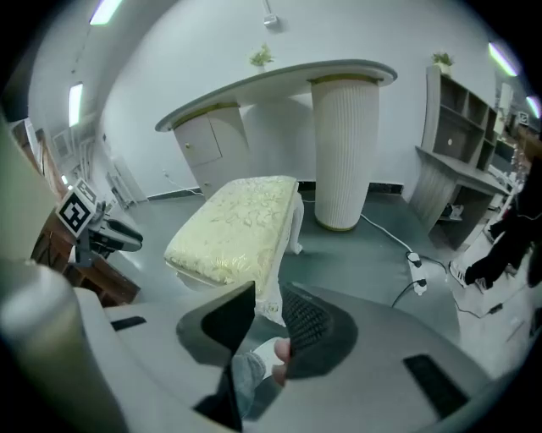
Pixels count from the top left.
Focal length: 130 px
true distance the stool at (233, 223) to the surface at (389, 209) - 107.4 centimeters
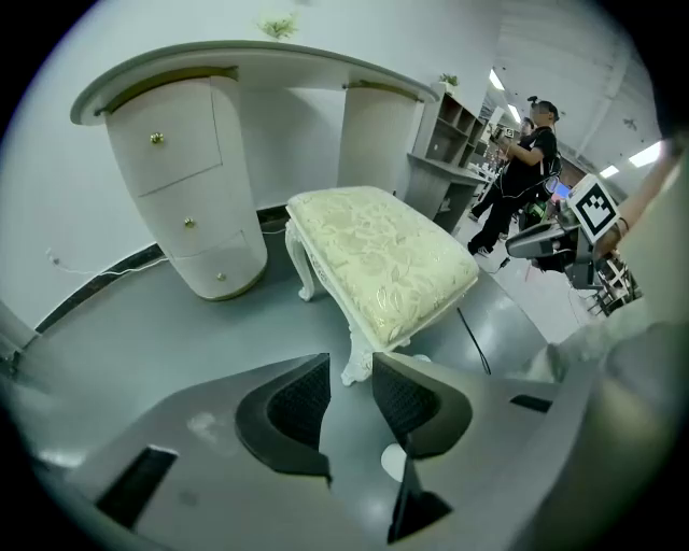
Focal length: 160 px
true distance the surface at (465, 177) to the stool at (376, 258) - 142.6 centimeters
